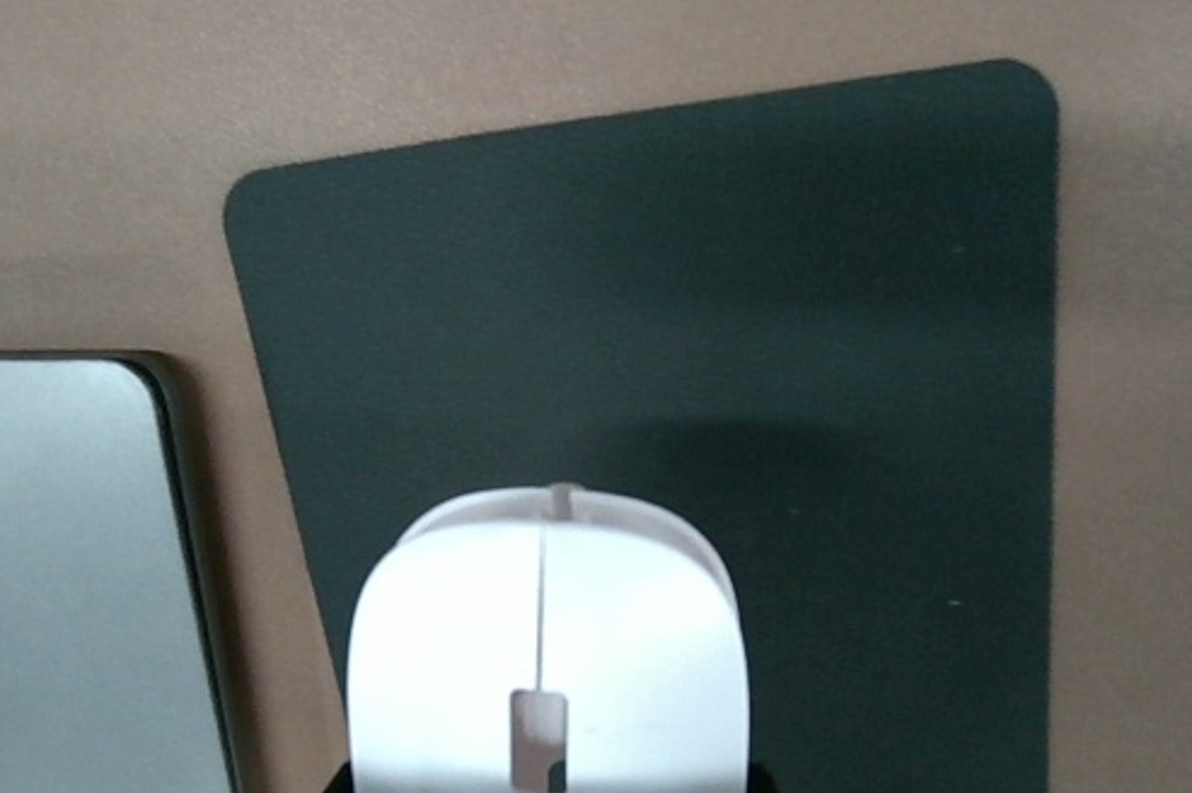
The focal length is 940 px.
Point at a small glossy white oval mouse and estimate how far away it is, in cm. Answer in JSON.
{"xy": [547, 682], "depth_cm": 12.2}
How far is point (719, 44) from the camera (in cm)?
16.9
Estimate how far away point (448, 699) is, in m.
0.124
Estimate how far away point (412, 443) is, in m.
0.198
